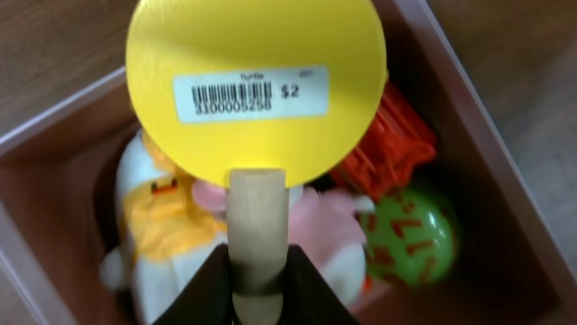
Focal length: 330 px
Depth aside, aligning with the white barcode sticker @ (275, 92) needs a move of zero centimetres to the right and five centimetres up.
